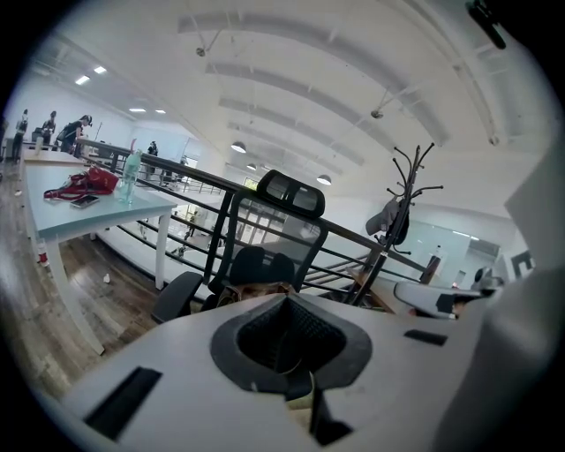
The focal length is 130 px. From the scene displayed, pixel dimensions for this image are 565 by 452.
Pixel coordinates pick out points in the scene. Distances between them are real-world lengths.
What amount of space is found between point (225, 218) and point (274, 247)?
508 mm

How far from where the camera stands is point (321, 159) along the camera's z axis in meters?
4.728

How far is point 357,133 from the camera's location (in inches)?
112.07

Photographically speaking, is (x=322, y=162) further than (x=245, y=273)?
Yes

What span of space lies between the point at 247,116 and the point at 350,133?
3.234 metres

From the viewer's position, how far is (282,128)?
12.461 ft

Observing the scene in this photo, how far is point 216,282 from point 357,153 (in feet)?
15.593

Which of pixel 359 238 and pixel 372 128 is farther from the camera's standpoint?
pixel 372 128

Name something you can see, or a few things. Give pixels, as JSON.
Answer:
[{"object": "bottle", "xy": [131, 175]}]

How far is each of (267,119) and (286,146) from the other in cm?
127.5

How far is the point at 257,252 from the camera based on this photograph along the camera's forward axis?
2.064ft

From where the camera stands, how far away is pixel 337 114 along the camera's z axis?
2.540 metres

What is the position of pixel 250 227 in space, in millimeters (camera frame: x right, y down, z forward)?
(-161, 6, 627)

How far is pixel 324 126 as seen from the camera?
316.8cm

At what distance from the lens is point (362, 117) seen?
2261mm

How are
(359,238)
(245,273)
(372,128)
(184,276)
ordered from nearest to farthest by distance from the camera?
(184,276) < (245,273) < (359,238) < (372,128)

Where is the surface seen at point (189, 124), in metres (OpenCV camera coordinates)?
(-2.687, -2.884, 2.757)

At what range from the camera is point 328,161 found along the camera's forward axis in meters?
4.693
